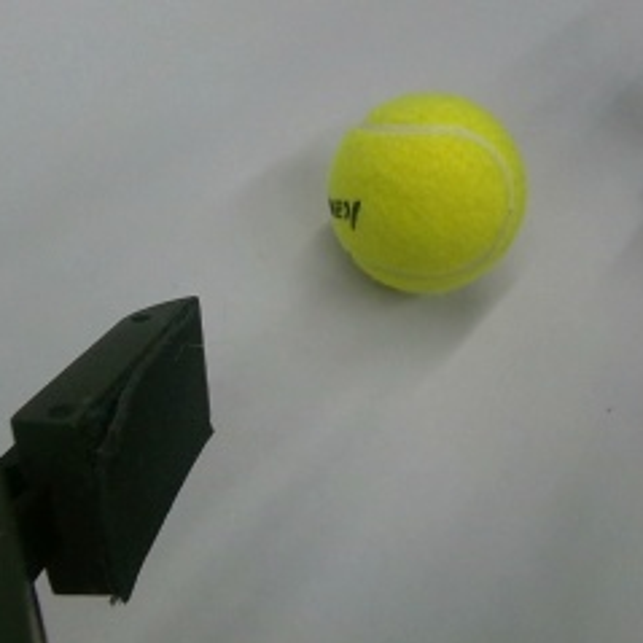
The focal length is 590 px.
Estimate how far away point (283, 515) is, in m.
0.173
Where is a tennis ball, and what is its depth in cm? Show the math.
Pixel: (426, 170)
Opposite edges: (426, 95), (426, 291)
Size in the image = 291 - 95 = 196 px
Physical size ≈ 6.0 cm
Distance = focal length · physical size / size in the image = 590 · 6.0 / 196 = 18.1 cm
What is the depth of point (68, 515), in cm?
6.7
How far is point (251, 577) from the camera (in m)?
0.163
